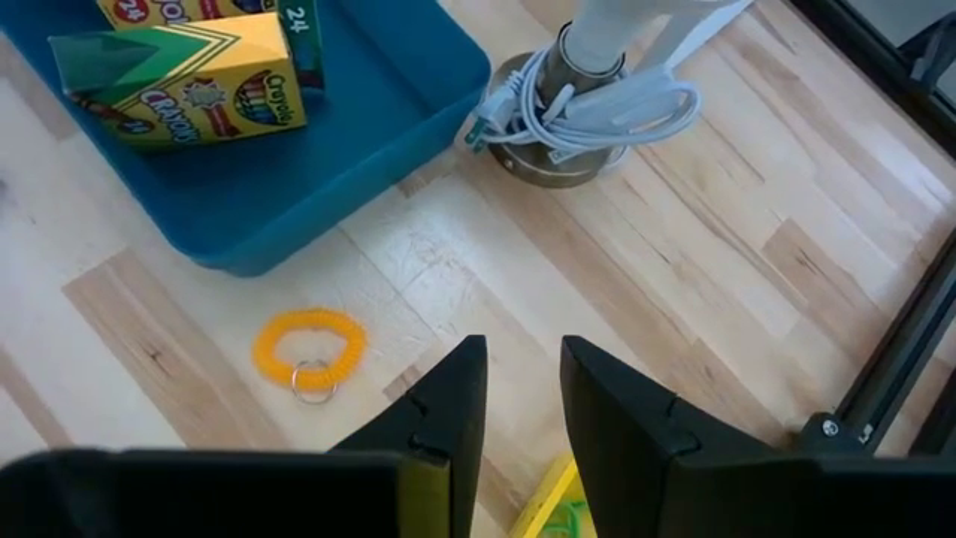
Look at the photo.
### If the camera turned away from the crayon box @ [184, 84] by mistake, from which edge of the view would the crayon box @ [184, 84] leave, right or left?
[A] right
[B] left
B

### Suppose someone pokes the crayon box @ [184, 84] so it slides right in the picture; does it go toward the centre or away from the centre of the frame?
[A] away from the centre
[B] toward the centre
B

